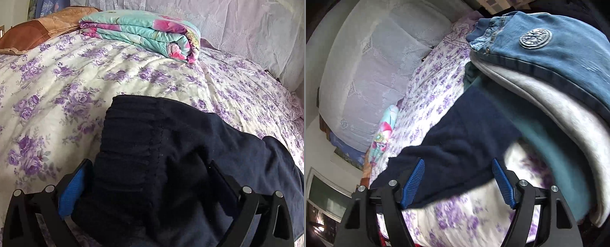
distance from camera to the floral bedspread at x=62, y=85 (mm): 165
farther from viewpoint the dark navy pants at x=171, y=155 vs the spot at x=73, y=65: spot at x=73, y=65
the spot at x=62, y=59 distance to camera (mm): 204
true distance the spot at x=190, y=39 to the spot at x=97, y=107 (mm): 328
